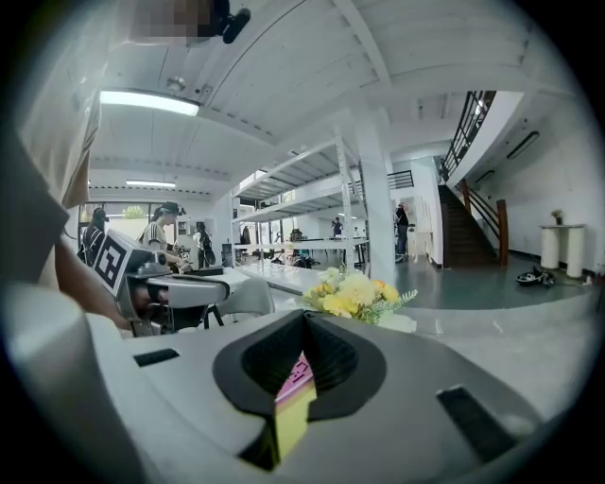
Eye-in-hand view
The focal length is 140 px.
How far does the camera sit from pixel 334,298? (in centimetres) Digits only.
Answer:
25.4
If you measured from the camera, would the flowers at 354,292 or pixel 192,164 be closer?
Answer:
flowers at 354,292
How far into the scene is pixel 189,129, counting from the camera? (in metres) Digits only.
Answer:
1.564
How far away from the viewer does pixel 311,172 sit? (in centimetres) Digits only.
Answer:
162.9
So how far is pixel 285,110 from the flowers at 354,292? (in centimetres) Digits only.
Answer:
242.9
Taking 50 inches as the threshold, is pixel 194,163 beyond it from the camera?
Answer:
Yes.
